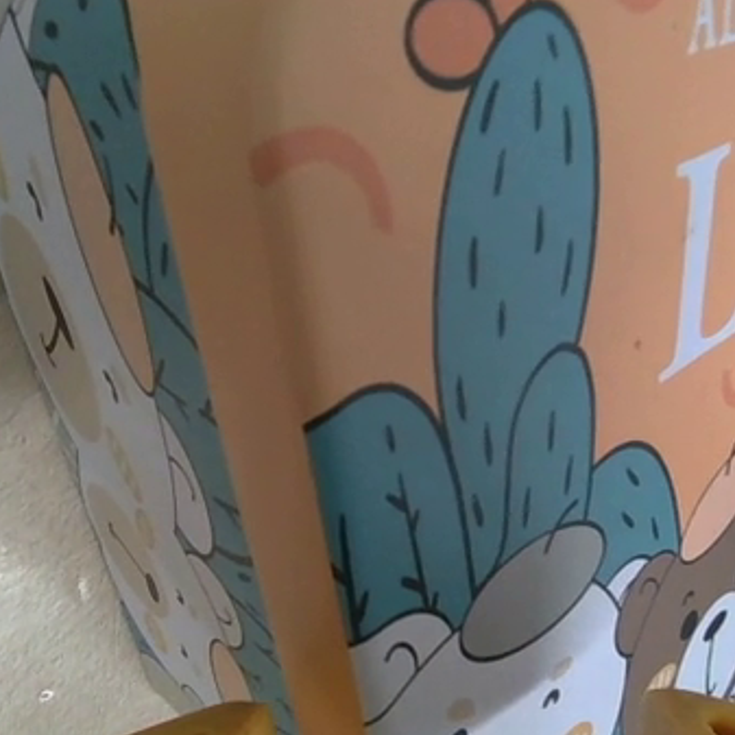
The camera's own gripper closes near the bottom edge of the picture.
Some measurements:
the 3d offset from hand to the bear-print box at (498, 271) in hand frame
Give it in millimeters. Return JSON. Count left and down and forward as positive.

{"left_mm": -4, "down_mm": -53, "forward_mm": -3}

